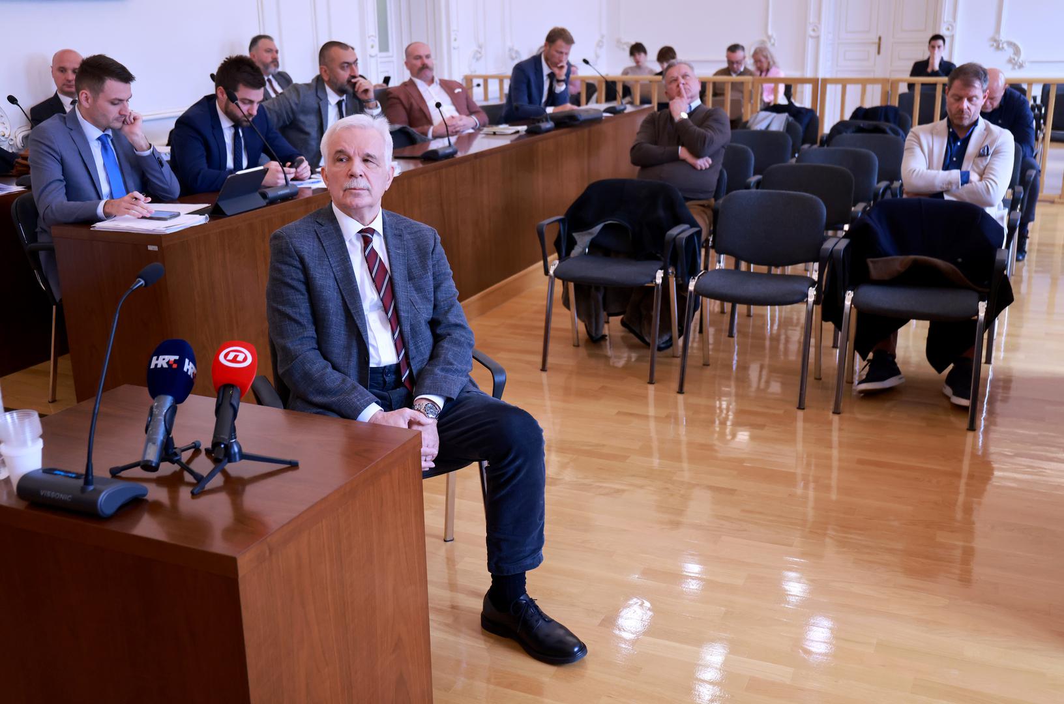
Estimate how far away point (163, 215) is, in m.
3.37
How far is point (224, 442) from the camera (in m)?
1.81
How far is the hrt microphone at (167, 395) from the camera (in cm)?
177.1
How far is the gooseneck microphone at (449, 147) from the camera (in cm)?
493.8
